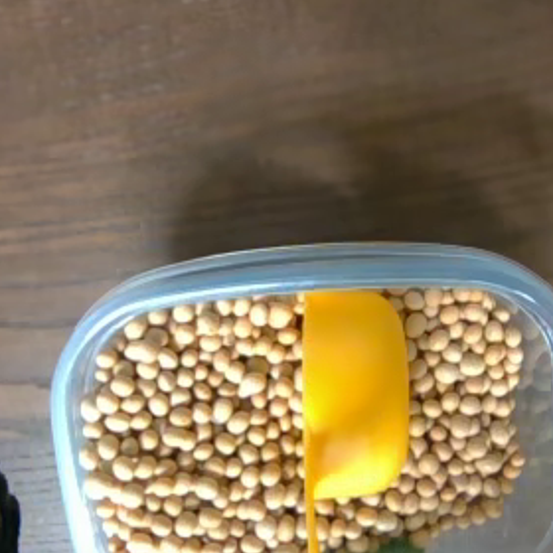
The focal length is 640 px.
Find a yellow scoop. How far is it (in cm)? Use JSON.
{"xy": [356, 338], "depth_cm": 19.5}
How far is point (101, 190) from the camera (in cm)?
25.4
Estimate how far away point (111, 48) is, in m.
0.245
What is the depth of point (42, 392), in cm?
26.8
